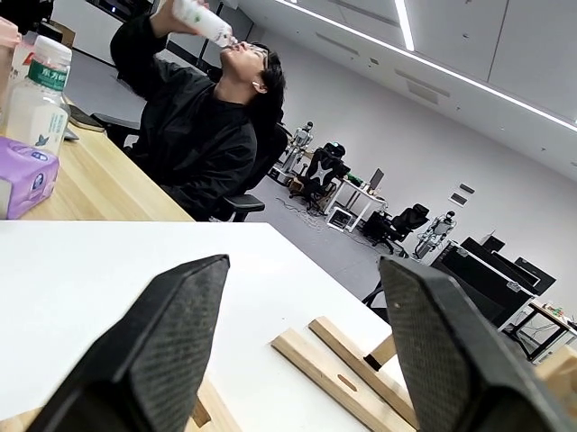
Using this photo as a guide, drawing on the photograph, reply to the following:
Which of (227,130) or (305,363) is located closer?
(305,363)

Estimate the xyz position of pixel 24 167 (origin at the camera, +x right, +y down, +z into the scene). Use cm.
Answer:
(-32.6, -8.4, 32.4)

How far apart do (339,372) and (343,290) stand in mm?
295

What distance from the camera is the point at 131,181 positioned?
565mm

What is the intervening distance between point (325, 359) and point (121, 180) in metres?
0.509

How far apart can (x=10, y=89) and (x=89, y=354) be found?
1.834ft

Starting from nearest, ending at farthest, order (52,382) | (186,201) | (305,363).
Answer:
(52,382)
(305,363)
(186,201)

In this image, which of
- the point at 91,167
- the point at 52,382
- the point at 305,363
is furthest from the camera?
the point at 91,167

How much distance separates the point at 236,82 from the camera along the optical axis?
879mm

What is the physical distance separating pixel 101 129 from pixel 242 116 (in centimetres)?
39.0

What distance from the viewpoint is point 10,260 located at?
26.4 centimetres

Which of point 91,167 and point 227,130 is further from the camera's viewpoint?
point 227,130

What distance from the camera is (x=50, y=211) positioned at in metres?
0.370

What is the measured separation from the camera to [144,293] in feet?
0.213

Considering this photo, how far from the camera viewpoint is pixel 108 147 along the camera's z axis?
648 mm

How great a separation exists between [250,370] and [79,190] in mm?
399

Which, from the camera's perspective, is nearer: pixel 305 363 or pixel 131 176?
pixel 305 363

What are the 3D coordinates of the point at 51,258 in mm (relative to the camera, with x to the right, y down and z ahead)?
(-263, 22, 292)

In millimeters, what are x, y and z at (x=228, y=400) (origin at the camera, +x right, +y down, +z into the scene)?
(-69, 163, 272)

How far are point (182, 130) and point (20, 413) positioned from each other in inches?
33.81

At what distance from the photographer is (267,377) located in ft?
1.053

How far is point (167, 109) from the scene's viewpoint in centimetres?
88.8

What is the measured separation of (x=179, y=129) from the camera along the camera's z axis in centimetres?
87.9
